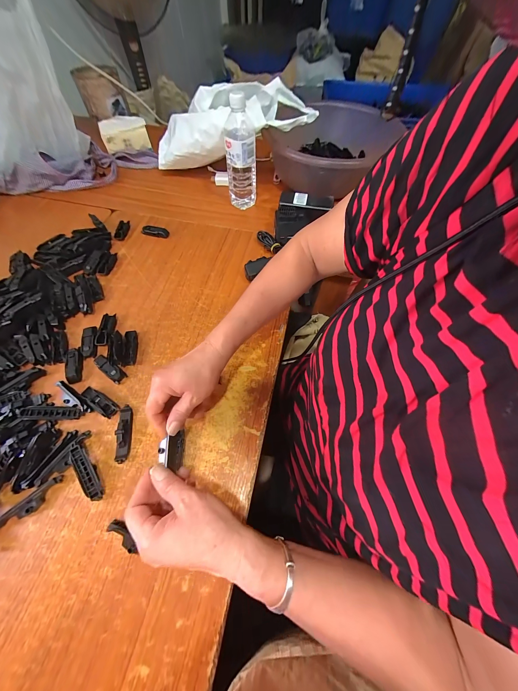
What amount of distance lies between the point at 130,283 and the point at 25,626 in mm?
501

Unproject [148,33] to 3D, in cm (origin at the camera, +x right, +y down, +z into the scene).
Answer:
(-48.2, -135.3, 102.2)

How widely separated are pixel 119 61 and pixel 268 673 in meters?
1.873

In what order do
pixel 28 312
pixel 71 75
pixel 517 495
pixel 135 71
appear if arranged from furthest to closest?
pixel 135 71 > pixel 71 75 > pixel 28 312 > pixel 517 495

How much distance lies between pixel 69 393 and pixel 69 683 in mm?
316

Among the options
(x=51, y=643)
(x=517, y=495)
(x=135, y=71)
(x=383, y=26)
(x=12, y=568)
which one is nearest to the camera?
(x=517, y=495)

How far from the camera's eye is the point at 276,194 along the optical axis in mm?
654

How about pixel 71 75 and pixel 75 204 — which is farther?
pixel 71 75

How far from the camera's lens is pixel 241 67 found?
1.468 meters

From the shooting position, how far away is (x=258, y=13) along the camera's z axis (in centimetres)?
125.8

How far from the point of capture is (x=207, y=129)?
1.824ft

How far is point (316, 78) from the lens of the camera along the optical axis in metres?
1.392

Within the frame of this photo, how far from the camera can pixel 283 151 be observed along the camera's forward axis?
0.581 meters

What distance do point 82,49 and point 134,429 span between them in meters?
1.783

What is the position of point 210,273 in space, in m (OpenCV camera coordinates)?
(-0.106, -0.156, 0.513)

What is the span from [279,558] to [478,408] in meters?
0.213

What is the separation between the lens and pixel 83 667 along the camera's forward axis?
9.60 inches

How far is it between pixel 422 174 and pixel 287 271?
18.1 cm

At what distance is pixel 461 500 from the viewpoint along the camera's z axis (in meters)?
0.154

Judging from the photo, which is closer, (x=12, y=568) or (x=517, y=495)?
(x=517, y=495)

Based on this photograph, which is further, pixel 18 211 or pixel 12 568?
pixel 18 211

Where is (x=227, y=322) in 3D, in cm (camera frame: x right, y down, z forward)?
(-4.3, -3.1, 32.3)

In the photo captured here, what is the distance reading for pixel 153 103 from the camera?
0.955 metres
